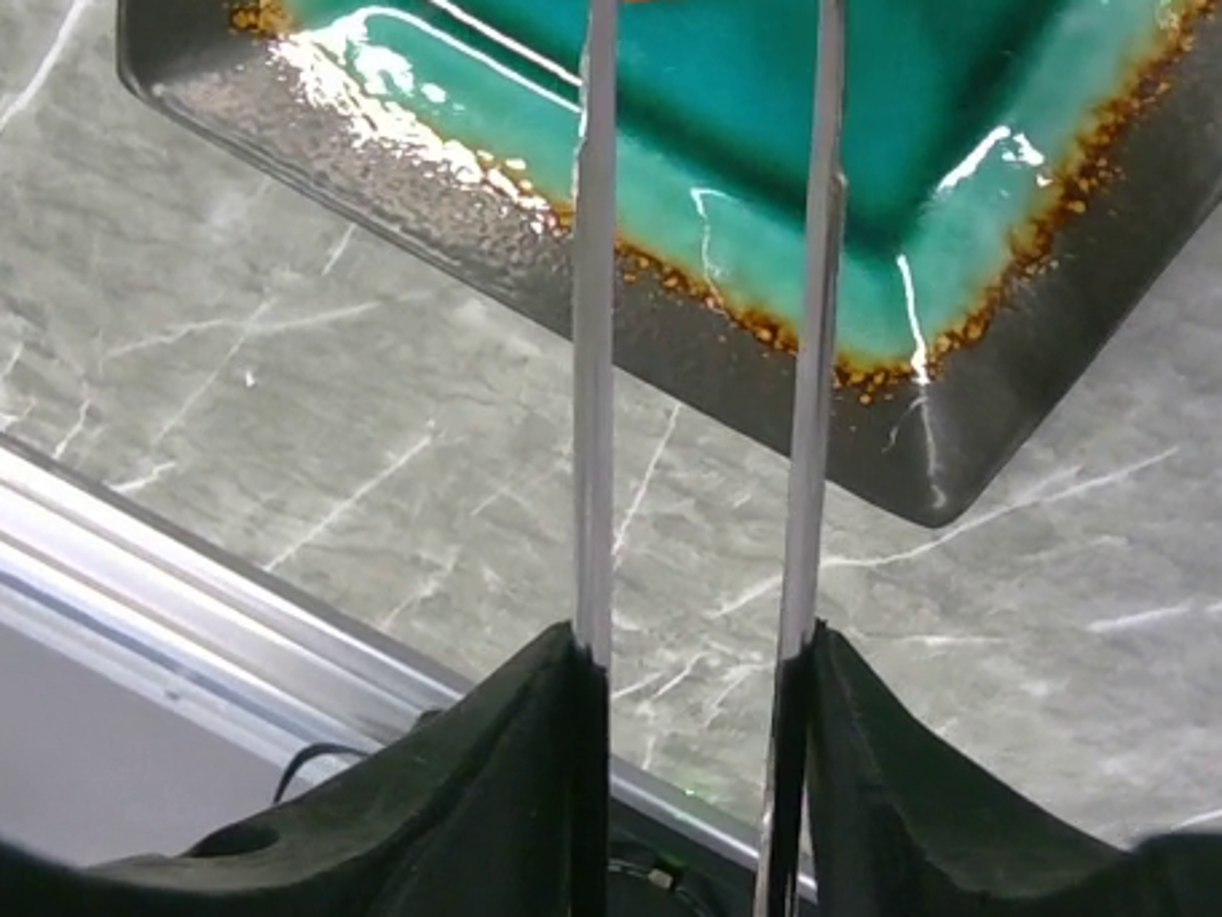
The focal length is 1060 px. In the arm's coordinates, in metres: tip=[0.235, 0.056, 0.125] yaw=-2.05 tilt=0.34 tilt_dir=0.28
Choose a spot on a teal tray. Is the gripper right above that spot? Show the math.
Teal tray: at (1075, 52)
Spot straight below the gripper: (820, 339)
Error right in the picture ≈ 0.043 m
Error up in the picture ≈ 0.060 m
Picture right, in the arm's axes = (cos(yaw), sin(yaw)) = (cos(-2.05), sin(-2.05)) = (-0.461, -0.887)
Picture up, in the arm's axes = (-sin(yaw), cos(yaw)) = (0.887, -0.461)
Move = error right * picture right + error up * picture up = 0.043 * (-0.461, -0.887) + 0.060 * (0.887, -0.461) = (0.033, -0.066) m
Target = tip + move = (0.235, 0.056) + (0.033, -0.066) = (0.268, -0.010) m
Distance to move = sqrt(0.033^2 + (-0.066)^2) = 0.074 m
Lined up (within 0.02 m)? 0.074 >= 0.02, so no
